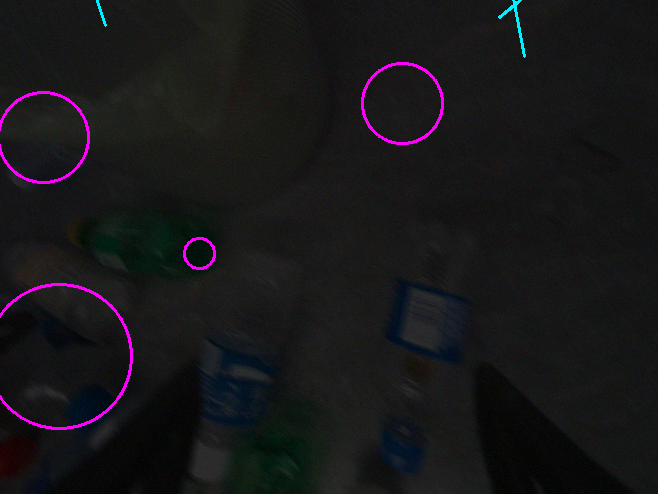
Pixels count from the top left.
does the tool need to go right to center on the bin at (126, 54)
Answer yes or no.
No.
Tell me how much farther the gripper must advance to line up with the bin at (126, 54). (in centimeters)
About 9.8 centimetres.
